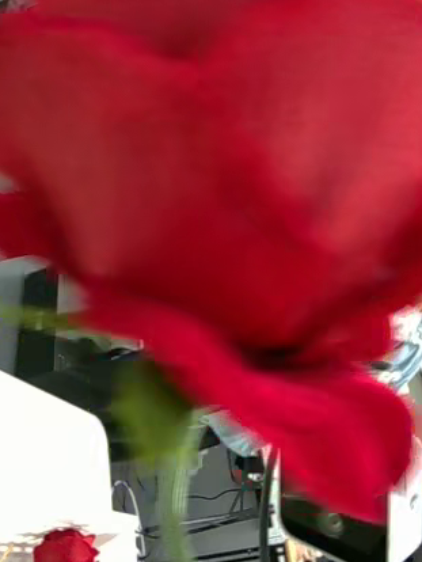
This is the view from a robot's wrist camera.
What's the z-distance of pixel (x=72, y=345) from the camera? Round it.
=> From where the picture was taken, pixel (x=72, y=345) is about 7 feet away.
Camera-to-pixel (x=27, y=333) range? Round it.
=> In this image, the depth of pixel (x=27, y=333) is roughly 7 feet.
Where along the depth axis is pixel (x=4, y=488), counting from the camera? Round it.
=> Pixel (x=4, y=488) sits 2 feet from the camera.
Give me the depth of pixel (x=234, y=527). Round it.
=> Pixel (x=234, y=527) has a depth from the camera of 12 feet.
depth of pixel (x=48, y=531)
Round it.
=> The z-distance from the camera to pixel (x=48, y=531) is 2 feet.
